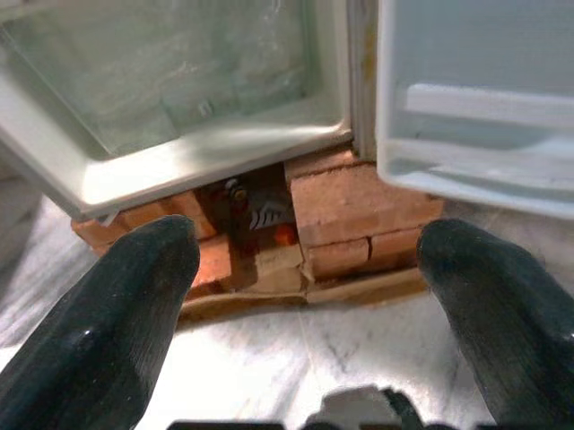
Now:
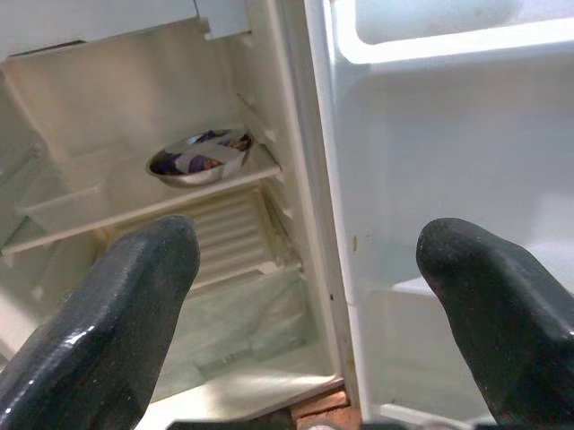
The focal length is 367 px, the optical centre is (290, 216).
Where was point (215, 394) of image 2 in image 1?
[191, 148]
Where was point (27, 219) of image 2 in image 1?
out of view
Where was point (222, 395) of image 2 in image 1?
[200, 148]
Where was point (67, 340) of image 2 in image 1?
on the gripper
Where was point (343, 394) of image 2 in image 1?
[349, 154]
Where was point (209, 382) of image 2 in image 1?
[184, 136]
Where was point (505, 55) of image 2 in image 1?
out of view
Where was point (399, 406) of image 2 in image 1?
[437, 91]
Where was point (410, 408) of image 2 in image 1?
[453, 93]
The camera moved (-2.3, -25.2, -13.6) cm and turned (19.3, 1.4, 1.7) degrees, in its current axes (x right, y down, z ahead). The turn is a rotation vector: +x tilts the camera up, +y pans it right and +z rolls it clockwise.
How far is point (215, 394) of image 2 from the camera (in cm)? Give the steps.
Same point in image 1: (191, 148)
Lens distortion: small
Corrected for the turn = (191, 148) rotated by (-19.3, -1.4, -1.7) degrees = (181, 276)
Disparity in y = 276 - 394 = -118 px
Pixels from centre = 276 - 216 = 60 px
Depth = (focal length * move down - pixels from centre * move ahead) / disparity = (367 * (-25.2) - 60 * (-13.6)) / (-118) = (-9248.4 - (-816)) / (-118) = -8432.4 / (-118) = 71.5 cm
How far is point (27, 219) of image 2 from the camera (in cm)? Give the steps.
Same point in image 1: out of view, so can't triangulate
Estimated depth ≈ 53.3 cm
